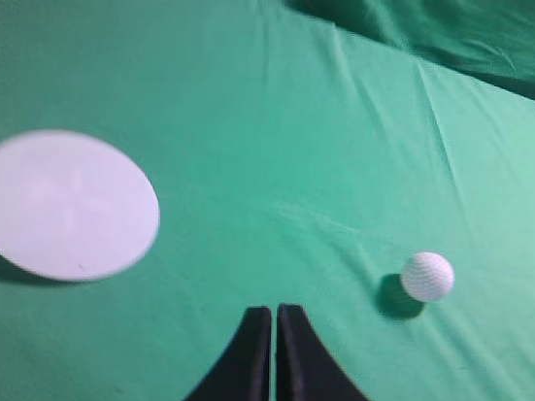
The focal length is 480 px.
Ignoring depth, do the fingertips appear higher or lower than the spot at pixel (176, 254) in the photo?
In the photo, the fingertips appear lower than the spot at pixel (176, 254).

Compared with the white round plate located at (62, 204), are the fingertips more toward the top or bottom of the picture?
The fingertips are nearer the bottom of the picture than the white round plate located at (62, 204).

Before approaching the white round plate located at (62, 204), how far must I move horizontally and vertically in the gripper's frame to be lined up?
You'd move 143 mm left and 36 mm down.

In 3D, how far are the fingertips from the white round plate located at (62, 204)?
approx 252 mm

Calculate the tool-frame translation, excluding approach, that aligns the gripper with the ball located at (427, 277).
Go 119 mm right and 104 mm down.

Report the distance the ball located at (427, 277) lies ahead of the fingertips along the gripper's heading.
The ball located at (427, 277) is 228 mm ahead.

